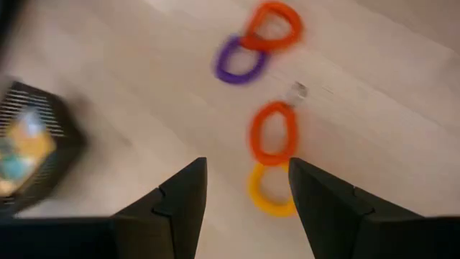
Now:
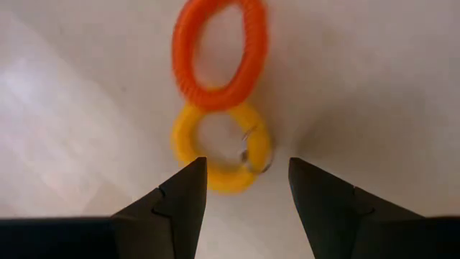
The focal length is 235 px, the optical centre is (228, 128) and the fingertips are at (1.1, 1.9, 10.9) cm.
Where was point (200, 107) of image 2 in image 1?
[263, 162]
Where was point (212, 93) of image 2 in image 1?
[271, 157]
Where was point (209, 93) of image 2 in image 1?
[268, 154]
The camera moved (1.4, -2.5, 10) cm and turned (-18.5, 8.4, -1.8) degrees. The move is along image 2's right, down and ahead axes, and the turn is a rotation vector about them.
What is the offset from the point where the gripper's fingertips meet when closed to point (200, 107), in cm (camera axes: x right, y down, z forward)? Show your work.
Same point in image 1: (263, 162)
Lens distortion: small
Corrected for the turn = (263, 162) rotated by (18.5, -8.4, 1.8) degrees = (228, 86)
Disparity in x = 228 − 200 = 28 px
Pixels from centre = 228 − 228 = 0 px
Depth = (focal length × move right − pixels from centre × move ahead) / disparity = (235 × 1.4 − 0 × 10) / 28 = (329 − 0) / 28 = 329 / 28 = 11.8 cm
Right of the camera = (x − centre x) × depth / focal length = (200 − 228) × 11.8 / 235 = -1.4 cm
Down from the camera = (y − centre y) × depth / focal length = (107 − 128) × 11.8 / 235 = -1.1 cm
From the fingertips = (right, down, depth) − fingertips = (-1.4, -1.1, 11.8) − (1.1, 1.9, 10.9) = (-2.5, -3.0, 0.9) cm
If I closed now, would that point be between the fingertips? no
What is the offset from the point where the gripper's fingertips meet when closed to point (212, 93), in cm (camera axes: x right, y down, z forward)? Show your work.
Same point in image 1: (271, 157)
Lens distortion: small
Corrected for the turn = (271, 157) rotated by (18.5, -8.4, 1.8) degrees = (236, 81)
Disparity in x = 236 − 212 = 24 px
Pixels from centre = 236 − 228 = 8 px
Depth = (focal length × move right − pixels from centre × move ahead) / disparity = (235 × 1.4 − 8 × 10) / 24 = (329 − 80) / 24 = 249 / 24 = 10.4 cm
Right of the camera = (x − centre x) × depth / focal length = (212 − 228) × 10.4 / 235 = -0.7 cm
Down from the camera = (y − centre y) × depth / focal length = (93 − 128) × 10.4 / 235 = -1.5 cm
From the fingertips = (right, down, depth) − fingertips = (-0.7, -1.5, 10.4) − (1.1, 1.9, 10.9) = (-1.8, -3.4, -0.5) cm
If I closed now, would that point be between the fingertips? no
